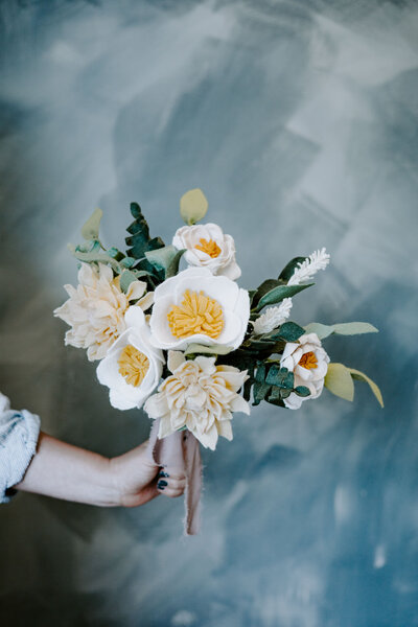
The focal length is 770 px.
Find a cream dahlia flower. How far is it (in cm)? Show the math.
Pixel: (199, 398)
Opposite edges: (144, 405), (241, 396)
Size in pixels = sqrt((241 - 144)^2 + (405 - 396)^2) = 97 px
True size: about 10.2 cm
Distance from the camera = focal length * true size / size in pixels = 770 * 10.2 / 97 = 81.0 cm
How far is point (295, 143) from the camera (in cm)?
115.2
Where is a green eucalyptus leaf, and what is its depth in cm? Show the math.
Pixel: (340, 328)
Opposite edges: (305, 329), (377, 329)
Size in pixels = 377 - 305 = 72 px
True size: about 8.0 cm
Distance from the camera = focal length * true size / size in pixels = 770 * 8.0 / 72 = 85.6 cm
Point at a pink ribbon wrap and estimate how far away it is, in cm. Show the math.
Pixel: (183, 463)
Opposite edges: (158, 418), (198, 532)
Size in pixels = sqrt((198 - 158)^2 + (532 - 418)^2) = 121 px
True size: about 14.5 cm
Distance from the camera = focal length * true size / size in pixels = 770 * 14.5 / 121 = 92.3 cm
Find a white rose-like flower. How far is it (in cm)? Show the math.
Pixel: (132, 364)
Opposite edges: (124, 409), (139, 307)
Size in pixels = sqrt((139 - 124)^2 + (409 - 307)^2) = 103 px
True size: about 10.9 cm
Distance from the camera = focal length * true size / size in pixels = 770 * 10.9 / 103 = 81.5 cm
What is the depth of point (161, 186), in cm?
114.6
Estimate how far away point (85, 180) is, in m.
1.13
